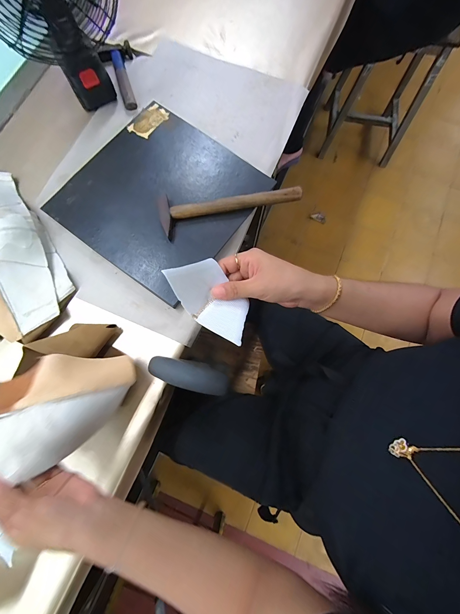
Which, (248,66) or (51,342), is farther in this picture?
(248,66)

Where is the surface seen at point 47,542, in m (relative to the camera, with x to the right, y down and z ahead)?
(-0.181, 0.233, 0.264)

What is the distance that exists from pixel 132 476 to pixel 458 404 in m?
0.461

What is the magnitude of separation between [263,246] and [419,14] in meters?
0.885

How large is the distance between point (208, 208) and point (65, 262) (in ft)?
0.890

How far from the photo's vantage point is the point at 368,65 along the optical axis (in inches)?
37.61

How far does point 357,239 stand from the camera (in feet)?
4.171

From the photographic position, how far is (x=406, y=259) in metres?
1.257

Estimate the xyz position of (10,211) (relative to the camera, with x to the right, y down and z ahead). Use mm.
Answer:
(-368, -160, 447)

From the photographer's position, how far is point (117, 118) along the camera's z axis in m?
0.539

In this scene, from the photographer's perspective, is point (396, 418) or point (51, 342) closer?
point (396, 418)

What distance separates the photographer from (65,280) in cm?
45.7

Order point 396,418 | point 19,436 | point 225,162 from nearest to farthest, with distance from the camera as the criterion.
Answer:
point 396,418 < point 19,436 < point 225,162

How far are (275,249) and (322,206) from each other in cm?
30.7

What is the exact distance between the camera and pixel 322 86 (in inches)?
50.51

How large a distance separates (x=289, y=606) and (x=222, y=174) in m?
0.595

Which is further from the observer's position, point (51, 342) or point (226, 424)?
point (226, 424)

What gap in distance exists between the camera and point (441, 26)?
85.5 cm

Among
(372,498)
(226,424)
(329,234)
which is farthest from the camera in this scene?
(329,234)

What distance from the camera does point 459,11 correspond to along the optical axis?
0.804 meters

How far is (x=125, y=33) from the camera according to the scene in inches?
22.97

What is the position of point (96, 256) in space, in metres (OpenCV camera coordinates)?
(-0.241, -0.091, 0.481)

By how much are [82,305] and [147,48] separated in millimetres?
581
